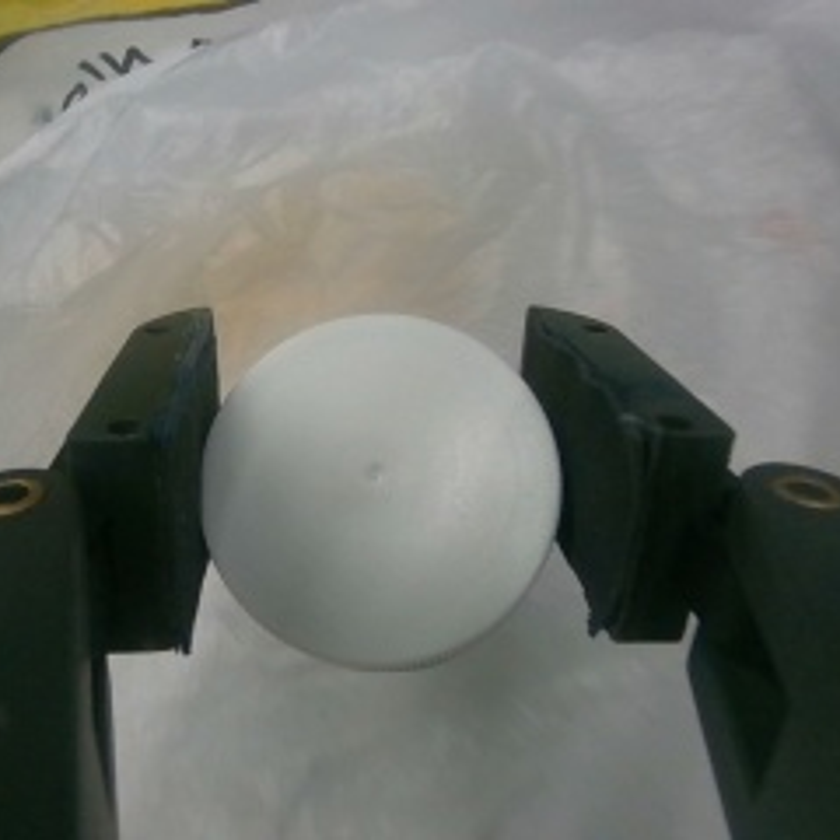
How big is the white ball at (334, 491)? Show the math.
Physical size ~ 4.4 cm
Edges: (204, 491), (558, 491)
Size in pixels = 558 - 204 = 354 px
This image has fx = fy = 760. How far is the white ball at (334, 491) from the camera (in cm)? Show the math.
Depth = focal length * physical size / size in pixels = 760 * 4.4 / 354 = 9.4 cm
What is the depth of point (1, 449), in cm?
22.0
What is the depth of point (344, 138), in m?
0.24
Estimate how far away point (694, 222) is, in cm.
18.5
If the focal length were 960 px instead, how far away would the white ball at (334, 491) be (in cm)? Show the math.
Depth = focal length * physical size / size in pixels = 960 * 4.4 / 354 = 11.9 cm
